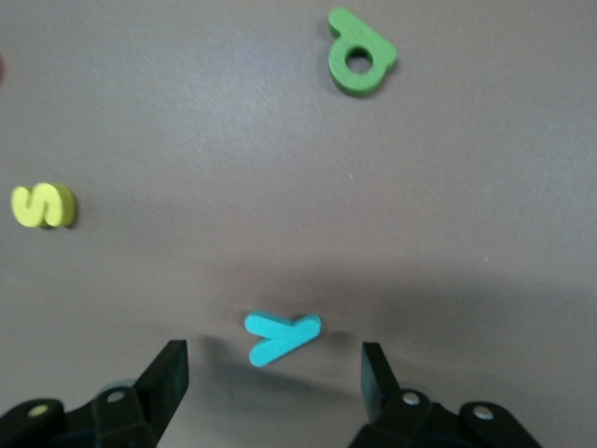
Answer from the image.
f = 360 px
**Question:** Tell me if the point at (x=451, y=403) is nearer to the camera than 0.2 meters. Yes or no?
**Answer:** Yes

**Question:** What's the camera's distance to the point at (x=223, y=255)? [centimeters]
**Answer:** 16.5 centimeters

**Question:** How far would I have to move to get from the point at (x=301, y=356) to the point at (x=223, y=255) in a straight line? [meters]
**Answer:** 0.058 meters

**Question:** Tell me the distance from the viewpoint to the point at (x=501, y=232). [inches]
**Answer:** 6.0 inches

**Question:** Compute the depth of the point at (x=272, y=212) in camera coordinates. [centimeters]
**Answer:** 16.1 centimeters

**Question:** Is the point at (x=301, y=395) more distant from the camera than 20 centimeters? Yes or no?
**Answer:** No

